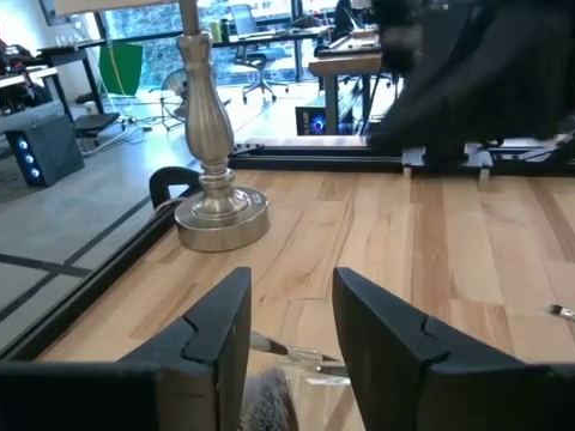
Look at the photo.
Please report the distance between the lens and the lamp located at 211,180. approximately 47.8 cm
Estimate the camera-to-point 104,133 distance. approximately 405.7 cm
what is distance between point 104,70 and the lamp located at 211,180 approximately 482.5 cm
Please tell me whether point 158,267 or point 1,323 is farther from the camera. point 1,323
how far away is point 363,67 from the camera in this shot approximately 172.3 cm
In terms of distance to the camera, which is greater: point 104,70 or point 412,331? point 104,70
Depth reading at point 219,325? approximately 7.0 cm
